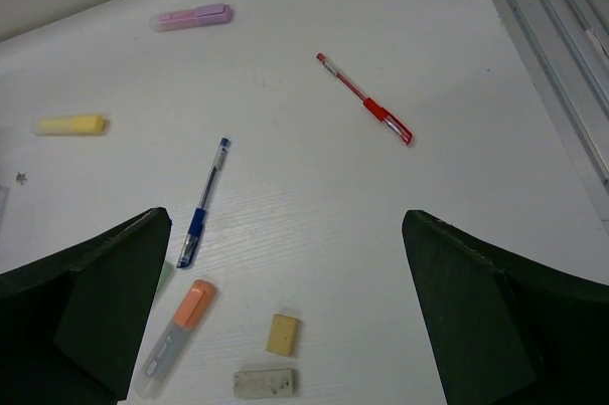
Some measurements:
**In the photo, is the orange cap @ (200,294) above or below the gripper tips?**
below

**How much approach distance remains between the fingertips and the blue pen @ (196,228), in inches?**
5

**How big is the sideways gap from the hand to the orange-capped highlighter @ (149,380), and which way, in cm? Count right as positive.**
-13

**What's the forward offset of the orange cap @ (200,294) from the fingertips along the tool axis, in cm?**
7

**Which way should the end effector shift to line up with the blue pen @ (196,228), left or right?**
left

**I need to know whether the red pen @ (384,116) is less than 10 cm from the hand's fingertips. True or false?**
false

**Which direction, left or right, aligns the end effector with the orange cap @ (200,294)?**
left

